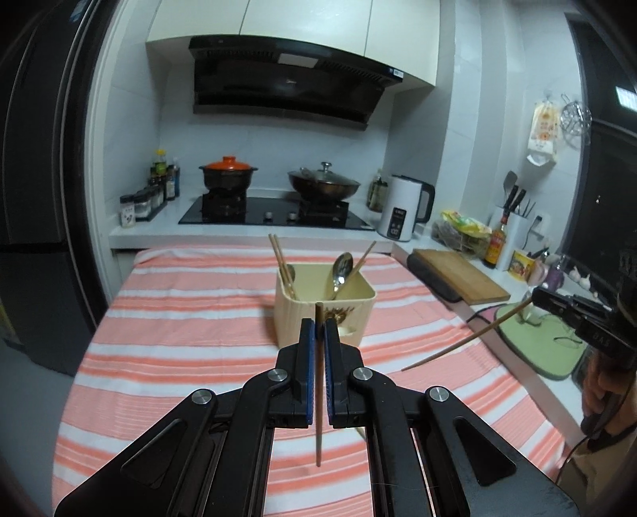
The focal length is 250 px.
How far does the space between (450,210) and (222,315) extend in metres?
1.05

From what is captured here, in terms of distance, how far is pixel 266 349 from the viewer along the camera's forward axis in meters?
0.42

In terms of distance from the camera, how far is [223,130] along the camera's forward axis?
104.9cm

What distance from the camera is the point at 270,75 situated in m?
0.83

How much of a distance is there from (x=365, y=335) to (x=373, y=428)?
0.46m

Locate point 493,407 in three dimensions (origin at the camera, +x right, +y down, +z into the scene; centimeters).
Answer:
(34.2, 27.8, 31.8)

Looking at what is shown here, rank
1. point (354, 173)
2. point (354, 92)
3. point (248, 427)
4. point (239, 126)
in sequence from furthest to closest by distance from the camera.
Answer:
point (354, 173) → point (239, 126) → point (354, 92) → point (248, 427)

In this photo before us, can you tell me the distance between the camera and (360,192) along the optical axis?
1.40m

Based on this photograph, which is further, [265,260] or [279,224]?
[279,224]

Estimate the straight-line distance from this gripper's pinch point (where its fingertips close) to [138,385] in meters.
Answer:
0.36

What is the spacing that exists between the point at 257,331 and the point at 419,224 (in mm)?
895

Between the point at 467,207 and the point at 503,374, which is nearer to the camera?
the point at 503,374

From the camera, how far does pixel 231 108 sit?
3.295ft

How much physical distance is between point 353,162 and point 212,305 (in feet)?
3.72

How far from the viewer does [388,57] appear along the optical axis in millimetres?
731

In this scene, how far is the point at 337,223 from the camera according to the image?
97.9 centimetres

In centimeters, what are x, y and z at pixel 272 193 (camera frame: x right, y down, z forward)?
(-23.0, -37.3, 126.1)

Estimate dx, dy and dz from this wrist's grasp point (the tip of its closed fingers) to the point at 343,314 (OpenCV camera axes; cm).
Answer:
(4.5, 4.9, 26.4)

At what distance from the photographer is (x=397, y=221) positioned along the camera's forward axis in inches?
34.40

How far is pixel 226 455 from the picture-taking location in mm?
43

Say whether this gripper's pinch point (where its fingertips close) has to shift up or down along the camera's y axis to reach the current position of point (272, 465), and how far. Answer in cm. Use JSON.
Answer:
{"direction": "down", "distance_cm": 22.3}

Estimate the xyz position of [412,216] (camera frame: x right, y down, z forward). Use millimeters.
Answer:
(364, -175, 873)

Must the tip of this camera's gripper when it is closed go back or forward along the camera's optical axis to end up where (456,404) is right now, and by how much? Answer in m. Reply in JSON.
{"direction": "back", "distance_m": 0.073}

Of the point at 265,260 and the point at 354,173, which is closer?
the point at 265,260

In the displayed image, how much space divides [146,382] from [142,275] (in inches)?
14.07

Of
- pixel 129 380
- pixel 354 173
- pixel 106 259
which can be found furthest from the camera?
pixel 354 173

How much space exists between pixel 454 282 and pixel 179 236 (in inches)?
32.24
